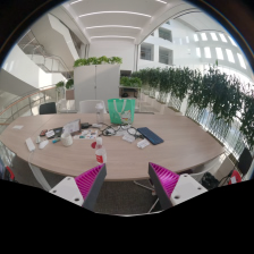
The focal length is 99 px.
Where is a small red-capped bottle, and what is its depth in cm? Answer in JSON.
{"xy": [100, 149], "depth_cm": 49.2}
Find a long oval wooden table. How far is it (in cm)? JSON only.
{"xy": [170, 145], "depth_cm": 74.2}
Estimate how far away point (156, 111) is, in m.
3.860
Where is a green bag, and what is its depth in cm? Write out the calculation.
Pixel: (121, 110)
Edges: (109, 111), (134, 111)
Size in pixels = 134 - 109 = 25 px
True size ≈ 24.9 cm
Depth = focal length * true size / size in pixels = 99 * 24.9 / 25 = 98.6 cm
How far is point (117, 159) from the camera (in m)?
0.586
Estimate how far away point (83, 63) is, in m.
2.413
